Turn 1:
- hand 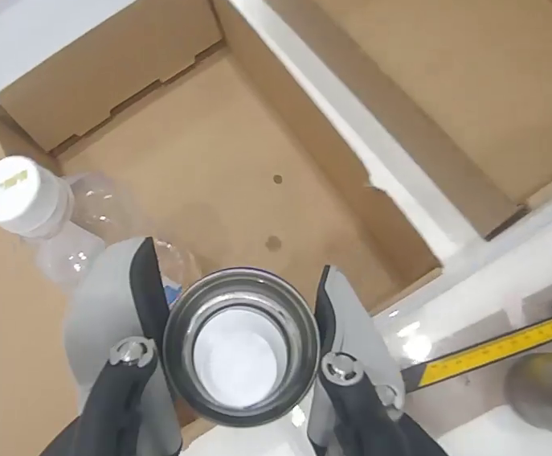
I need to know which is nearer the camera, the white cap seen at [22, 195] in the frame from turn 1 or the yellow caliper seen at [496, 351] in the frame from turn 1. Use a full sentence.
Comparing the white cap seen at [22, 195] in the frame from turn 1 and the yellow caliper seen at [496, 351] in the frame from turn 1, the smaller distance from the camera belongs to the white cap.
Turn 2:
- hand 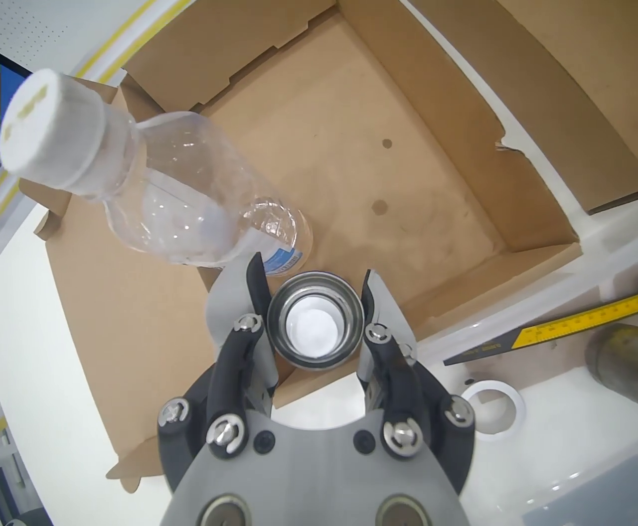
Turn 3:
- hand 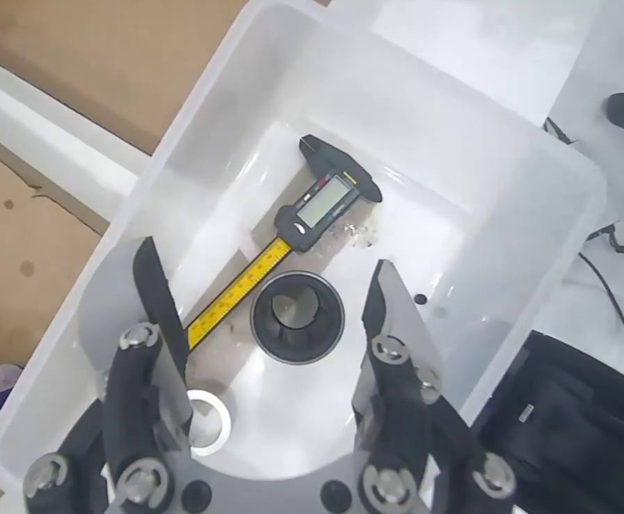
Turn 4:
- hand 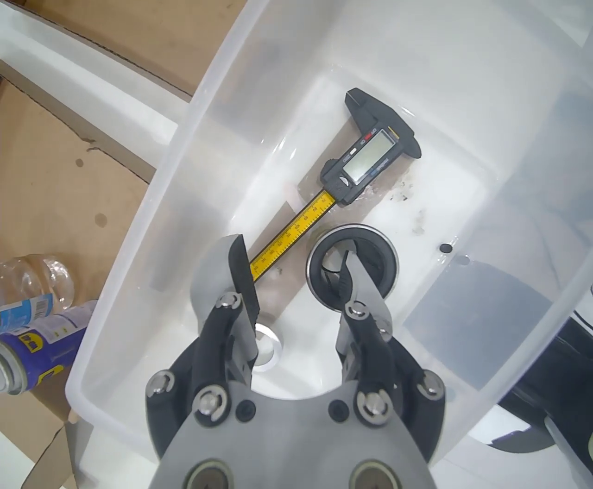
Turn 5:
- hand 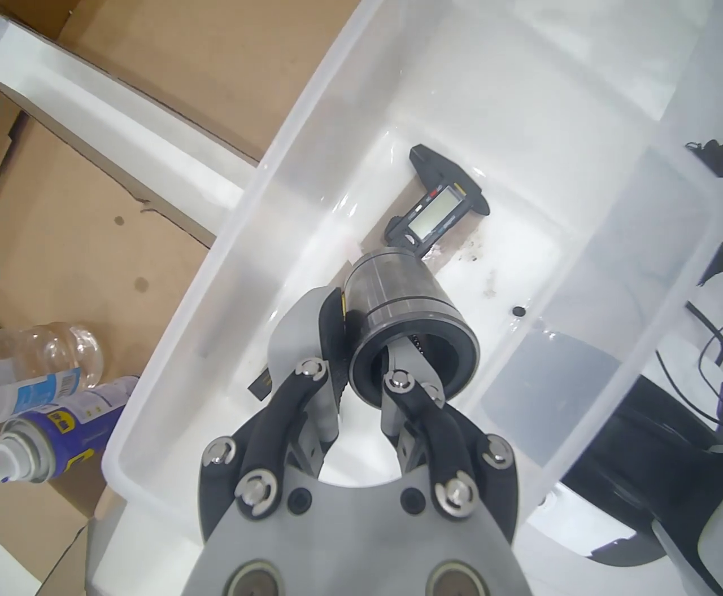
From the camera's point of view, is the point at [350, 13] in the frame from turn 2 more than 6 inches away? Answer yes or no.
yes
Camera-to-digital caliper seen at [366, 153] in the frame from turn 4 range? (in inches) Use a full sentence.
The camera is separated from the digital caliper seen at [366, 153] in the frame from turn 4 by 6.4 inches.
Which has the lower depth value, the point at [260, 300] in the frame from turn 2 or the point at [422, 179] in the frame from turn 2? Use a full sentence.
Between the point at [260, 300] in the frame from turn 2 and the point at [422, 179] in the frame from turn 2, the one closer to the camera is the point at [260, 300] in the frame from turn 2.
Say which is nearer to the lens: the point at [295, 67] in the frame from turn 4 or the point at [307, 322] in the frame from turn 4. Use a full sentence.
The nearer to the camera, of the point at [295, 67] in the frame from turn 4 and the point at [307, 322] in the frame from turn 4, is the point at [295, 67] in the frame from turn 4.
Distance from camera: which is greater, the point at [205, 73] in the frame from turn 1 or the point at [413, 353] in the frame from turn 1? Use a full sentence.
Of the point at [205, 73] in the frame from turn 1 and the point at [413, 353] in the frame from turn 1, the one with the larger depth is the point at [205, 73] in the frame from turn 1.
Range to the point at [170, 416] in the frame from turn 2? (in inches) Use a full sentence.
The scene depth at the point at [170, 416] in the frame from turn 2 is 2.7 inches.
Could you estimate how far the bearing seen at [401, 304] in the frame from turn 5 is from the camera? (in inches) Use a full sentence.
The distance from the camera to the bearing seen at [401, 304] in the frame from turn 5 is 4.4 inches.
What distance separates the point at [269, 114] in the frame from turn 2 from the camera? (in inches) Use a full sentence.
The point at [269, 114] in the frame from turn 2 is at a depth of 9.2 inches.
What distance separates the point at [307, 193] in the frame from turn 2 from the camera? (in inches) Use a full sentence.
The depth of the point at [307, 193] in the frame from turn 2 is 8.8 inches.
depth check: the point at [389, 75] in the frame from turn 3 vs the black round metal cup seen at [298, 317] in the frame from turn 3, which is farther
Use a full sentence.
Of the point at [389, 75] in the frame from turn 3 and the black round metal cup seen at [298, 317] in the frame from turn 3, the one sitting further away is the black round metal cup seen at [298, 317] in the frame from turn 3.
